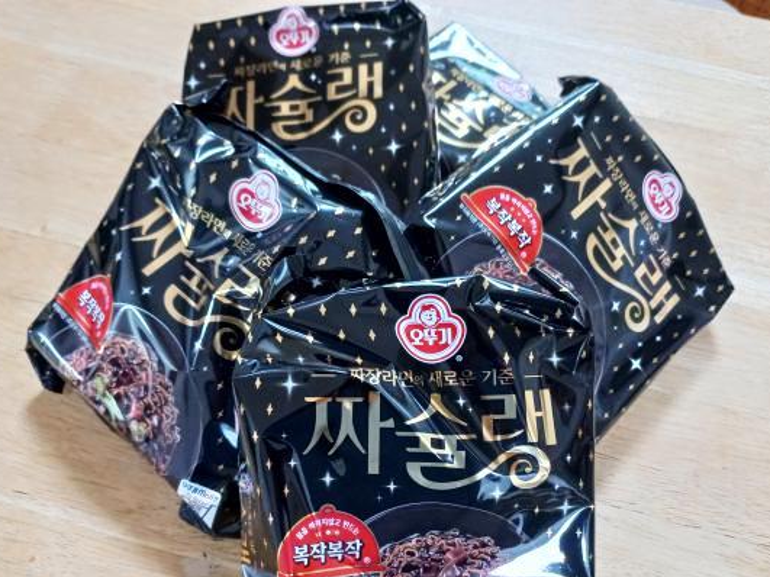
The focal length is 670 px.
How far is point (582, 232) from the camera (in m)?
0.31
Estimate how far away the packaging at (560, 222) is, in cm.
32.9
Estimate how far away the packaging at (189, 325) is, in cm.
30.8
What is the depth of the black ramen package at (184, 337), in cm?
30.8
